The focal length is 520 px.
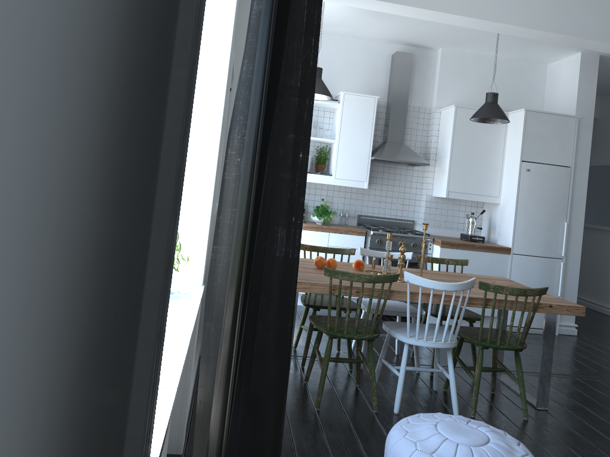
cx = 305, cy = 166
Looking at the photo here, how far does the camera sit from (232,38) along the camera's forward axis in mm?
2466

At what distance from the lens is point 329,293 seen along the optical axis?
308 centimetres

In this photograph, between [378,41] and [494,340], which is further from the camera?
[378,41]

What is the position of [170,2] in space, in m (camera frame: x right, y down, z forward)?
(-0.18, -0.21, 0.69)

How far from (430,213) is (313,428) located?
12.3 ft

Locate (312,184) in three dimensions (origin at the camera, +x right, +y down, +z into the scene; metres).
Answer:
(0.09, 0.21, 6.13)

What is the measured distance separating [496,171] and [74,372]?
19.5ft

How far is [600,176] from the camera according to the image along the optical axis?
758 centimetres

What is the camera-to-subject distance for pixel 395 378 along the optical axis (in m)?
3.72

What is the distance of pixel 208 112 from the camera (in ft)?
8.01

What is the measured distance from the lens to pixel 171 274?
0.85 m

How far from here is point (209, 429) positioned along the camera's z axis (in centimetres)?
93

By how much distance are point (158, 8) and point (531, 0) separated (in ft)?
13.7

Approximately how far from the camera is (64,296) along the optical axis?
0.37 meters

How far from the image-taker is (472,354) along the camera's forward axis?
3956 millimetres

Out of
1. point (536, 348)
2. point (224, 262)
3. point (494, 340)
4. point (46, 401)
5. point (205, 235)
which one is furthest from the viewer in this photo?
point (536, 348)

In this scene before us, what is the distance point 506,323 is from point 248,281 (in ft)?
13.5

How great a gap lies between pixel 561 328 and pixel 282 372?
6.08 meters

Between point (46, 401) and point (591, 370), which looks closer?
point (46, 401)

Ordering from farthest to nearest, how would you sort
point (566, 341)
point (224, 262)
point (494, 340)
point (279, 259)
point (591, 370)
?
point (566, 341) > point (591, 370) > point (494, 340) > point (224, 262) > point (279, 259)

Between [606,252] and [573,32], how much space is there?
14.4ft

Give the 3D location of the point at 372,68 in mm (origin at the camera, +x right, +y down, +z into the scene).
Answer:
(807, -1170, 6263)
